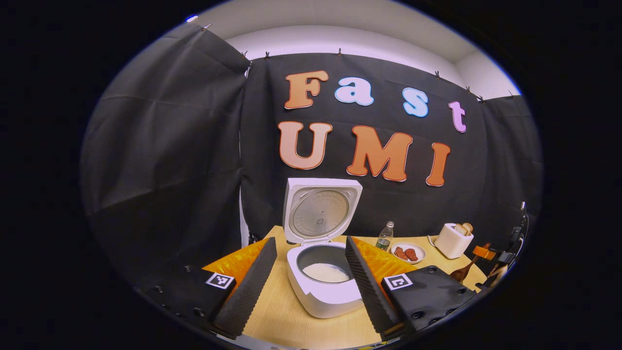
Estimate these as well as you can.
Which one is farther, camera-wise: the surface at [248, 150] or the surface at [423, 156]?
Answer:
surface at [248, 150]
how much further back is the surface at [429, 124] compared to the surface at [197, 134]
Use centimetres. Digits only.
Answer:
12.7
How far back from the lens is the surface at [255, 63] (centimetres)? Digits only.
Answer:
81.6
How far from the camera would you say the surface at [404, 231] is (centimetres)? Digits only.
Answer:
83.5
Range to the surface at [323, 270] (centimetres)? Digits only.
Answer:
47.8
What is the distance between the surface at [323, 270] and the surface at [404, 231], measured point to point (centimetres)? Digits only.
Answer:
67.0
